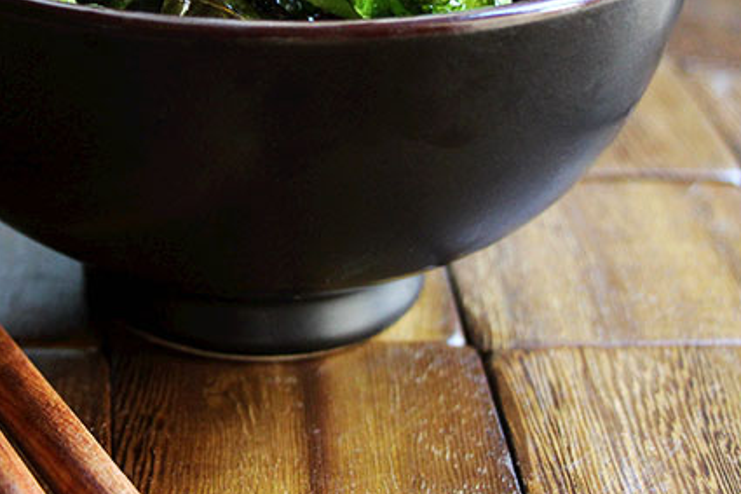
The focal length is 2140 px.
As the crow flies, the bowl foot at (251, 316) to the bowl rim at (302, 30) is 7 centimeters.
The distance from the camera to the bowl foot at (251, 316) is 35 centimeters.
